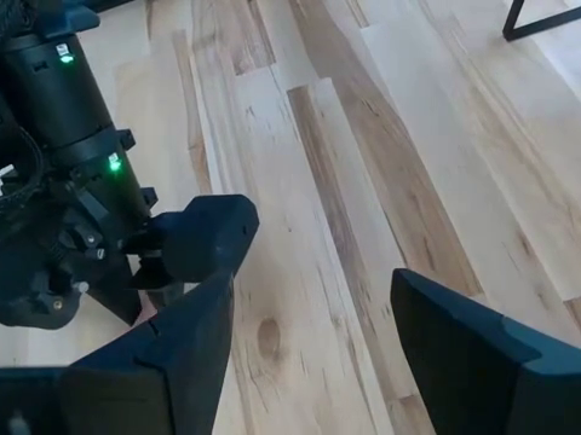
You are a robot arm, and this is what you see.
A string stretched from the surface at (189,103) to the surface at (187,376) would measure 36.4 cm.
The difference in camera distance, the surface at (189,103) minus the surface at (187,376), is 32.4 cm.
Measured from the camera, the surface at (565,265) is 26.8 cm away.
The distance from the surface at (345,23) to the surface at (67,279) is 35.0 cm.
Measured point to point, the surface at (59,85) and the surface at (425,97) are 28.5 cm apart.
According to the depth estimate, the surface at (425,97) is 34.5 cm from the camera.
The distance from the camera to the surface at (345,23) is 39.9 cm.
